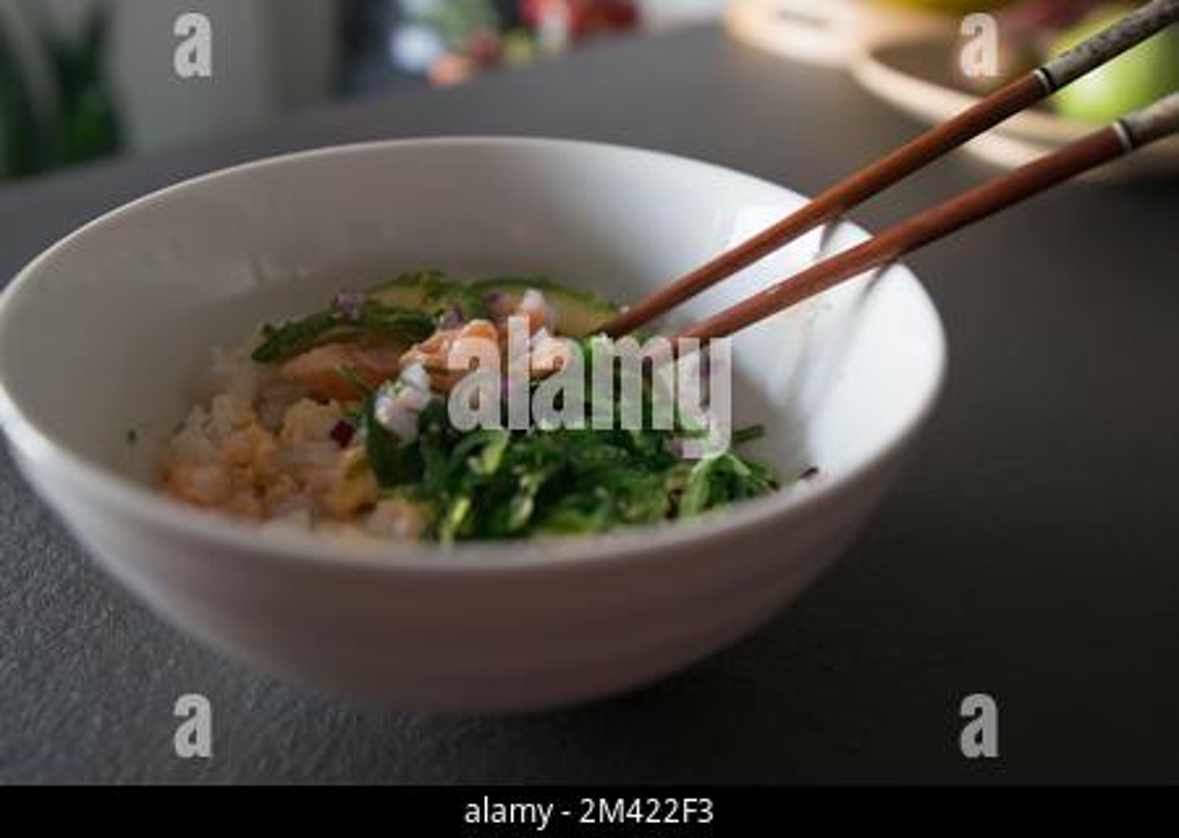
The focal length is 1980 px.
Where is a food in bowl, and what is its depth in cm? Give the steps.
Position in the image: (410, 443)
Endpoints: (195, 412), (771, 470)
Apparent size = √((771 - 195)² + (470 - 412)²) = 579 px
Real size ≈ 12.5 cm
Distance from the camera = focal length × real size / apparent size = 1980 × 12.5 / 579 = 42.7 cm
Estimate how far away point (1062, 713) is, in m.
0.405
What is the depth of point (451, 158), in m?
0.481
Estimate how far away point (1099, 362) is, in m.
0.525
